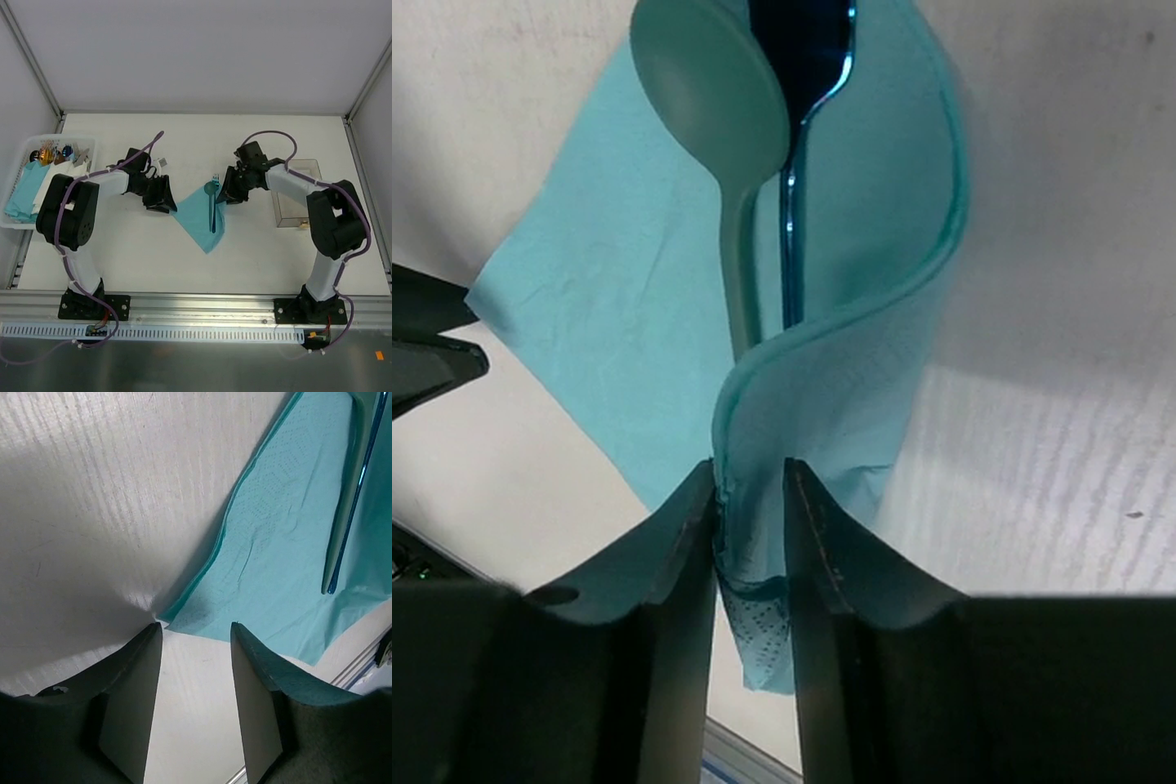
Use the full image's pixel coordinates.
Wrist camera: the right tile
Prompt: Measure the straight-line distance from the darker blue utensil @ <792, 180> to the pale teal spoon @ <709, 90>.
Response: 27 millimetres

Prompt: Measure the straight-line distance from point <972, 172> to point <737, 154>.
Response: 55 millimetres

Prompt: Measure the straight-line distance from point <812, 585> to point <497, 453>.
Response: 291 millimetres

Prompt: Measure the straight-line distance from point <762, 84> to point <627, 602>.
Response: 107 millimetres

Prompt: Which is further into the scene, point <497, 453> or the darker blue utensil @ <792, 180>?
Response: point <497, 453>

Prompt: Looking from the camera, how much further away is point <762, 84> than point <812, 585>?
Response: 51 millimetres

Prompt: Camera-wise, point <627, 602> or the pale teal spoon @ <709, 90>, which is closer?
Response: point <627, 602>

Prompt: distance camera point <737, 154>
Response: 152 millimetres

